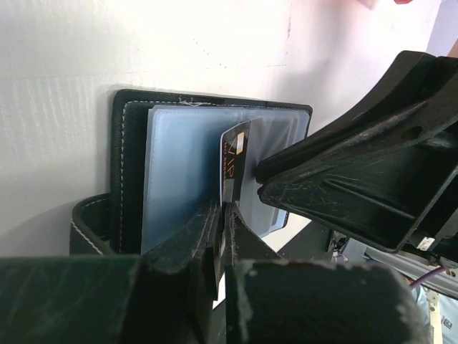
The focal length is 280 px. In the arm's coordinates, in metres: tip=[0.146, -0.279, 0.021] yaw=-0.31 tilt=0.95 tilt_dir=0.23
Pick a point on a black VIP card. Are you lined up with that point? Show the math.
Black VIP card: at (232, 163)
Where the gripper would land if lowered straight down: (204, 196)
Error right in the image ≈ 0.011 m
Error up in the image ≈ 0.019 m
Image right, in the arm's axes = (cos(yaw), sin(yaw)) = (cos(-0.31), sin(-0.31)) = (0.952, -0.305)
Image up, in the arm's axes = (-sin(yaw), cos(yaw)) = (0.305, 0.952)
Move = error right × image right + error up × image up = 0.011 × (0.952, -0.305) + 0.019 × (0.305, 0.952) = (0.016, 0.015) m
Goal = tip + move = (0.146, -0.279) + (0.016, 0.015) = (0.162, -0.264) m
Length of the move = √(0.016² + 0.015²) = 0.022 m
Lined up (within 0.02 m)? 0.022 ≥ 0.02, so no
